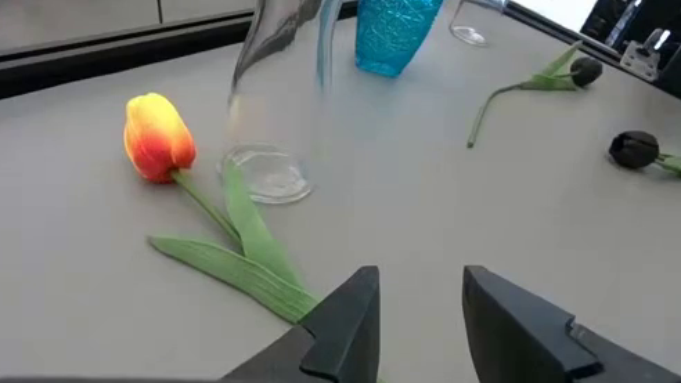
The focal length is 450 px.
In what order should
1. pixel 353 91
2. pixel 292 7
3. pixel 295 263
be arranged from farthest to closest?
pixel 353 91
pixel 295 263
pixel 292 7

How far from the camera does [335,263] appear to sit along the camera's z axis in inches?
9.25

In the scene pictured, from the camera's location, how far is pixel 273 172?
266 mm

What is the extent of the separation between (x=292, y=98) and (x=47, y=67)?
0.160 meters

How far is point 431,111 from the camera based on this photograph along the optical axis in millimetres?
393

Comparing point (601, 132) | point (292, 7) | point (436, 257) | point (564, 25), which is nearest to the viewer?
point (292, 7)

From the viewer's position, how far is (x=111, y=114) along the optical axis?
0.283 m

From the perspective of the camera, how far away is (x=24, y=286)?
186 mm

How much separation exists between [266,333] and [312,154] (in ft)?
0.404

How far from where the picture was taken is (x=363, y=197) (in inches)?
11.10

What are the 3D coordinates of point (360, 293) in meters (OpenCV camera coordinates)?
(0.004, 0.020, 0.086)

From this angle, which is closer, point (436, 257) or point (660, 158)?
point (436, 257)

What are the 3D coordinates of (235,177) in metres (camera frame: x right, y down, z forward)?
(-0.056, -0.007, 0.250)

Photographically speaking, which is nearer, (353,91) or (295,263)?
(295,263)

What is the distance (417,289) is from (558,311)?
16.2 cm

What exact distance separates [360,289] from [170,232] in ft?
0.532

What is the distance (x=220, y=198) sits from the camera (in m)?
0.252

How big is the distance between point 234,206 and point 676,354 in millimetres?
265

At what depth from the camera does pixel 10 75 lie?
0.273 meters

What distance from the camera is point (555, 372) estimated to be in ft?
0.188

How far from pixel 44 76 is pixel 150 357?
203 mm

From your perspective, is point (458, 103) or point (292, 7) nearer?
point (292, 7)

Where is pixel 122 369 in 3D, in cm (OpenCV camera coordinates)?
(-8.0, 6.6, 16.9)
